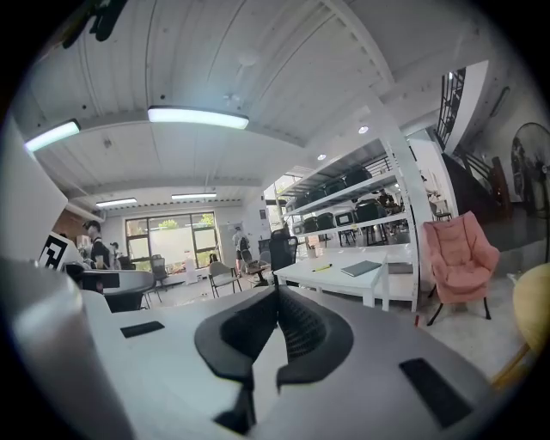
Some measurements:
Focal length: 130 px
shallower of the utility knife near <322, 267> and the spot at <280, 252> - The utility knife near <322, 267>
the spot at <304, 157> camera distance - 2.8 meters
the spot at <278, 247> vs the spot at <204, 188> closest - The spot at <278, 247>
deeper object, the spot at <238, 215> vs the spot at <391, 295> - The spot at <238, 215>
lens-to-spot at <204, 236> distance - 5.0 meters
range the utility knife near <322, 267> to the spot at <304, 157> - 2.6 meters
